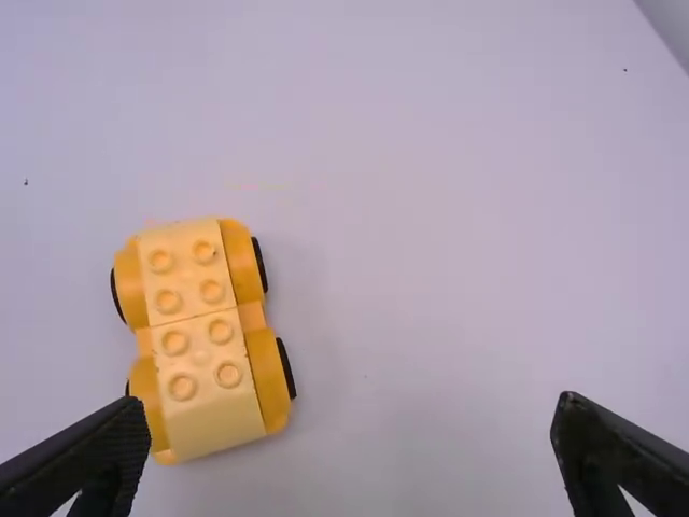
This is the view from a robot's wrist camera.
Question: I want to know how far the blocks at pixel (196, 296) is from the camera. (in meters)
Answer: The camera's distance to the blocks at pixel (196, 296) comes out to 0.158 metres.

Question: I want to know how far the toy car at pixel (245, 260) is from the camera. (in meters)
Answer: The camera's distance to the toy car at pixel (245, 260) comes out to 0.173 metres.

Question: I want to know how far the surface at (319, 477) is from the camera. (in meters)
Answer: The camera's distance to the surface at (319, 477) comes out to 0.177 metres.

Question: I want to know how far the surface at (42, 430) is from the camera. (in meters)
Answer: The camera's distance to the surface at (42, 430) comes out to 0.168 metres.

